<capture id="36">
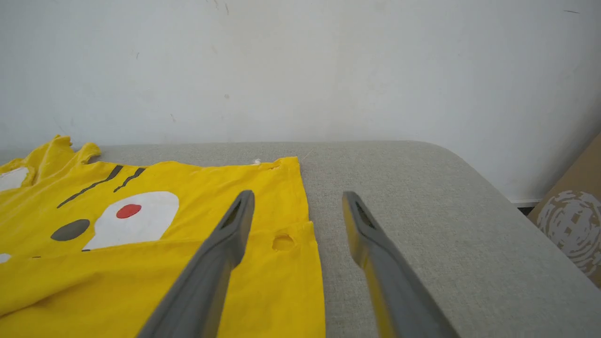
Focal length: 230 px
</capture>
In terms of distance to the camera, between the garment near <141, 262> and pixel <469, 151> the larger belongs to pixel <469, 151>.
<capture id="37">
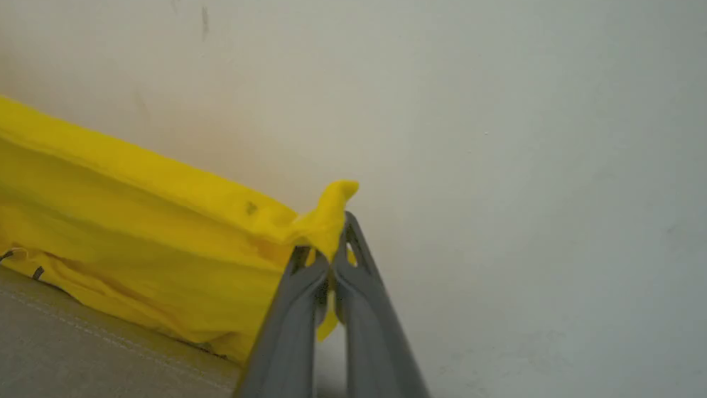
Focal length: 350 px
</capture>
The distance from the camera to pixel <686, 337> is 222 millimetres.
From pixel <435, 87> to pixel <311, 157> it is 73 millimetres.
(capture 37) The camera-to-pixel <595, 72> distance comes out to 136 millimetres.
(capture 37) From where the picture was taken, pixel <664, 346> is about 230 millimetres away.
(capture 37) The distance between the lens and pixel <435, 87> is 150 millimetres.
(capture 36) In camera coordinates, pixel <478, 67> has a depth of 459 millimetres.
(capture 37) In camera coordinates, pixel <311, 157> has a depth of 186 millimetres.
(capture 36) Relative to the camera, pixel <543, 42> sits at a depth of 429 millimetres.
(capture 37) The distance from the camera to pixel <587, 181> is 166 millimetres.
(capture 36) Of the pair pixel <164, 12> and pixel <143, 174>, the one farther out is pixel <164, 12>.
